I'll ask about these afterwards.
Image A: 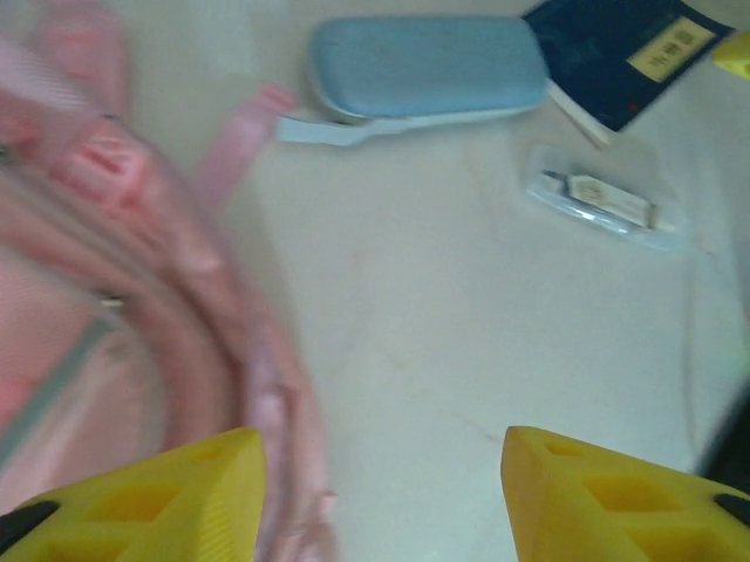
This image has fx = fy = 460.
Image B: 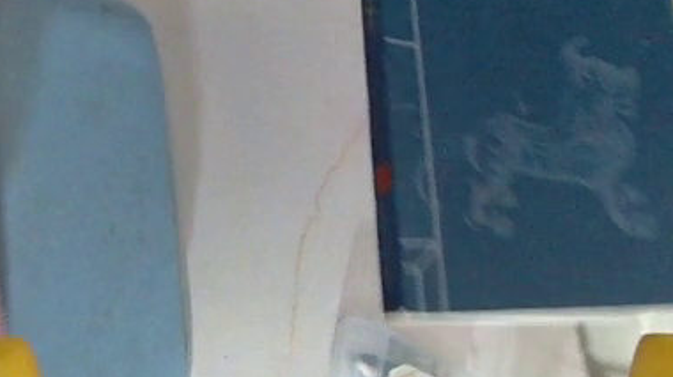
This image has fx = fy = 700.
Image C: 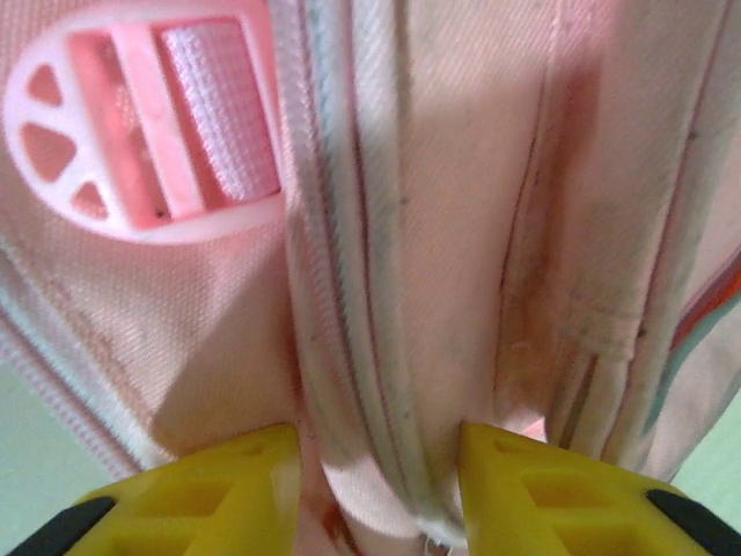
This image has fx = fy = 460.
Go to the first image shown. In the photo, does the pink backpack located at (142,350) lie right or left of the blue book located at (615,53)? Left.
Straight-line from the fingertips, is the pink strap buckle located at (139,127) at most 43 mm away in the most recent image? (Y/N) N.
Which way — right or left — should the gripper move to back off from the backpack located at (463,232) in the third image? Left.
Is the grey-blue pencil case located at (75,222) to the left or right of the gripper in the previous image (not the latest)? Left.
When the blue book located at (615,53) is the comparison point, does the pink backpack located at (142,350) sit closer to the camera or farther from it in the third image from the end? Closer.
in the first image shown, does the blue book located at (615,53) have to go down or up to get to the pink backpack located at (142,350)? Down.
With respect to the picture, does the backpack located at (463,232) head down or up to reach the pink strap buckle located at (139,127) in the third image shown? Up.
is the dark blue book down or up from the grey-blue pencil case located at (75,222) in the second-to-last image Up.
